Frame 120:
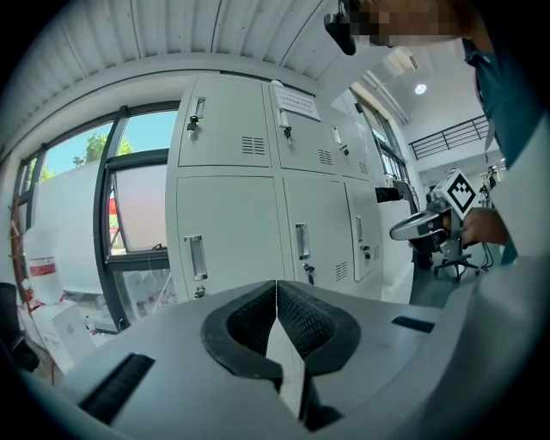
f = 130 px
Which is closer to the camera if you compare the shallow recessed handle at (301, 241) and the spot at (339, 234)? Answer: shallow recessed handle at (301, 241)
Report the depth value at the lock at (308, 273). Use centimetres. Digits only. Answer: 38.6
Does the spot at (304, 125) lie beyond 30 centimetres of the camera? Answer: Yes.
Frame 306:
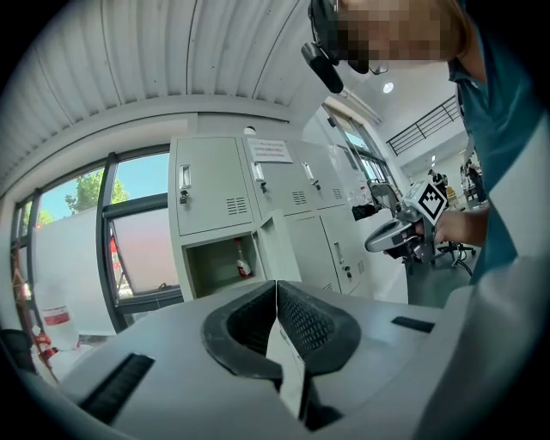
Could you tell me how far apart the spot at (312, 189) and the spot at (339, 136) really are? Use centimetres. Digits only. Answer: 216.9
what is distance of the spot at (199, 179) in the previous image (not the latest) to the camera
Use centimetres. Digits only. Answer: 30.3
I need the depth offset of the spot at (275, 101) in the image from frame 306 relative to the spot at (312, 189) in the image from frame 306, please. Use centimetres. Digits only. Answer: 74.1
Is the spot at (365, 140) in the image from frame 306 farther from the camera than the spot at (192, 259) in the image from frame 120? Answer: Yes.
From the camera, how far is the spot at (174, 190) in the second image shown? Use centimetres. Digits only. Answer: 40.0
